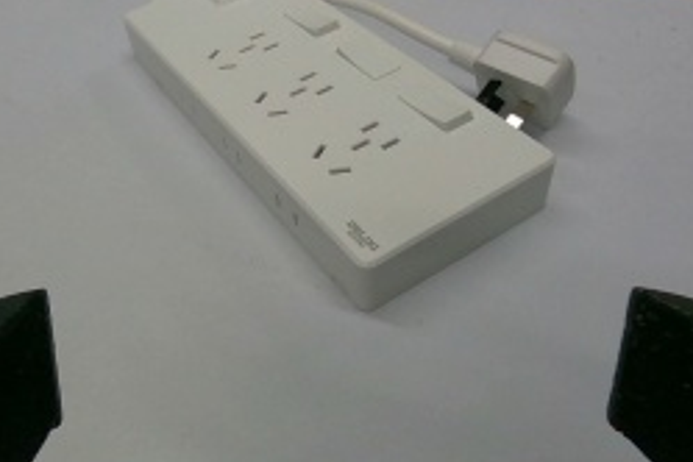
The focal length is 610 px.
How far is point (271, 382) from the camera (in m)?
0.20
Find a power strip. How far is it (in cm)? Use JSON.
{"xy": [393, 176], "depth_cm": 21.5}
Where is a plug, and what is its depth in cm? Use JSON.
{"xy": [521, 68], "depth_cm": 23.4}
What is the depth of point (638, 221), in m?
0.22
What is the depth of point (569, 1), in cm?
31.7
